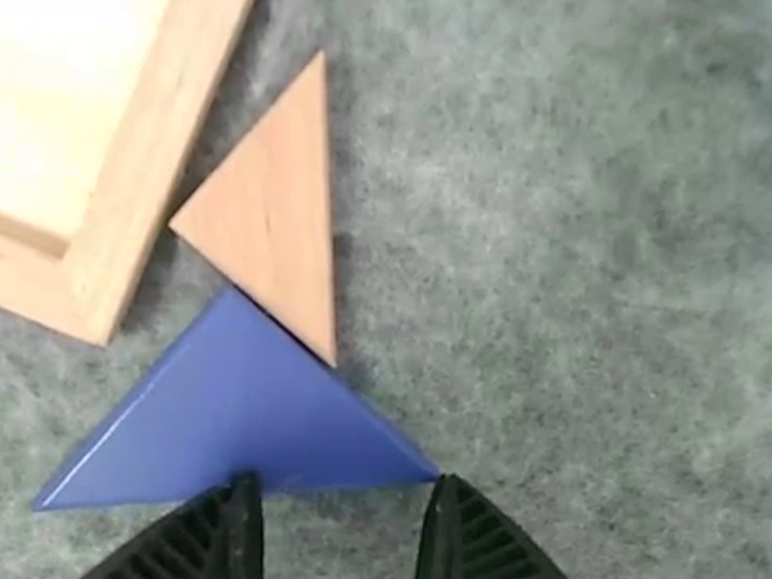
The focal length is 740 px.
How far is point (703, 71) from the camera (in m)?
0.125
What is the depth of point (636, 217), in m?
0.128
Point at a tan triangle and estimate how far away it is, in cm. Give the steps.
Location: (272, 215)
Opposite edges: (175, 214), (329, 209)
Apparent span = sqrt((329 - 175)**2 + (214 - 209)**2) = 154 px
Real span ~ 2.3 cm
Depth = focal length * real span / apparent span = 740 * 2.3 / 154 = 11.1 cm
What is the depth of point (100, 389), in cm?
12.2
